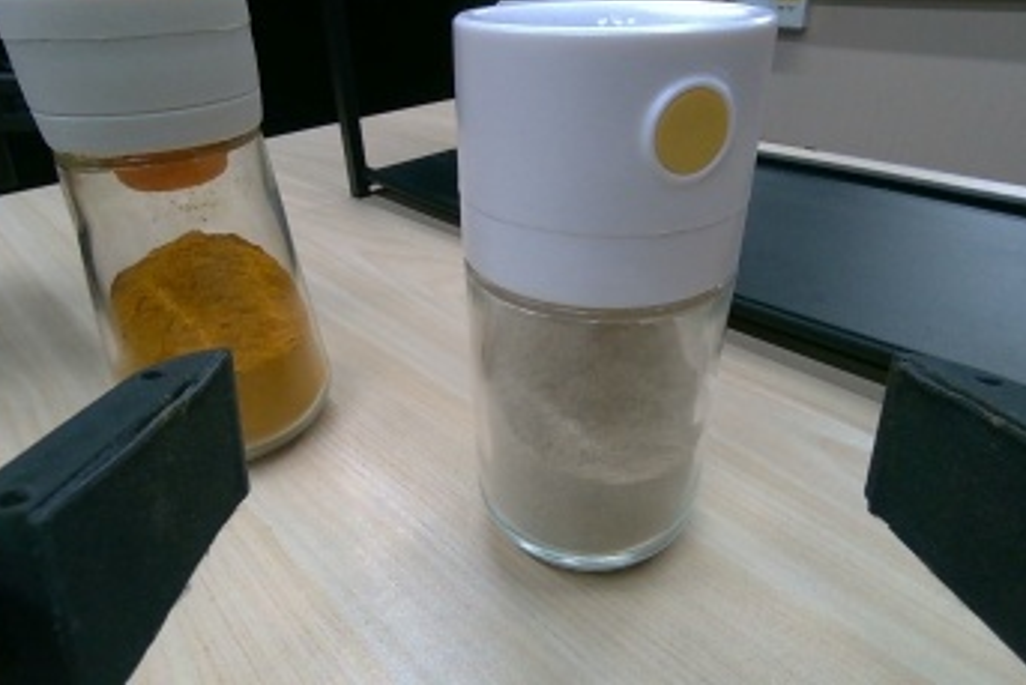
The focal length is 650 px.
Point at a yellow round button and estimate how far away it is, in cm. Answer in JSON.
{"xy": [692, 124], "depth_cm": 11.2}
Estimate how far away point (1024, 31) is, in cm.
121.0
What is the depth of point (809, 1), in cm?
141.4
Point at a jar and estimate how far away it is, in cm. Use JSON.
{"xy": [611, 85], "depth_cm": 10.8}
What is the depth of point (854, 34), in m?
1.39
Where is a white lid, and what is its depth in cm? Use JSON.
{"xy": [130, 49], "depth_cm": 15.4}
